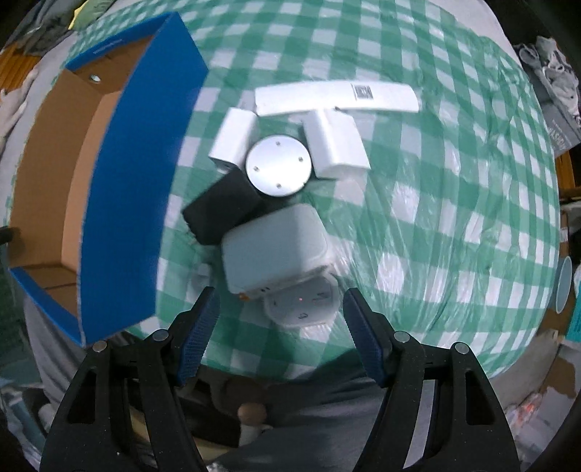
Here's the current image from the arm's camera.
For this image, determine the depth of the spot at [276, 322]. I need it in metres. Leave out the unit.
0.194
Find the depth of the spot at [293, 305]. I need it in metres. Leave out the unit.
0.192
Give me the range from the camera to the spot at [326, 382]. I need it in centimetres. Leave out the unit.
19.9
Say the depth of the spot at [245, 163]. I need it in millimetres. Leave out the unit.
196
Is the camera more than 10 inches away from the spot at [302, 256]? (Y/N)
N
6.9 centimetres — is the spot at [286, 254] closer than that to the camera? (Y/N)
N
